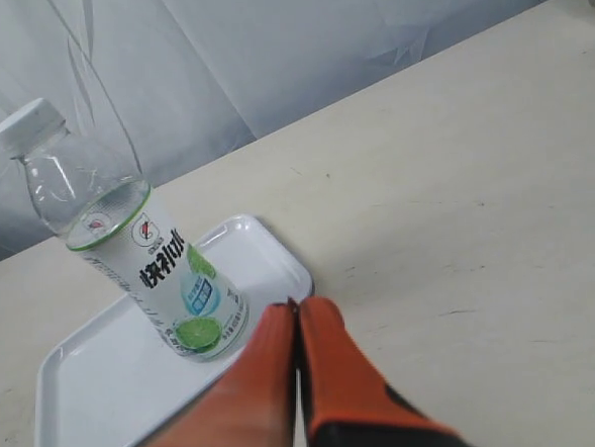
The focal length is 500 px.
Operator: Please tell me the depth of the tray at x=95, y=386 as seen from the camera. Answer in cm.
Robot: 45.9 cm
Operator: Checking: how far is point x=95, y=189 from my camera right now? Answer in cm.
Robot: 31.2 cm
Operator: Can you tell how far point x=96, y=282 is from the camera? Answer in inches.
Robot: 24.3 in
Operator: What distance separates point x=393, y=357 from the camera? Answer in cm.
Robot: 32.7 cm
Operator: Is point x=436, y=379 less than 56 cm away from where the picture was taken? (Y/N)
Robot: Y
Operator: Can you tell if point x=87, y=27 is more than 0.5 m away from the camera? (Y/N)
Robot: Y
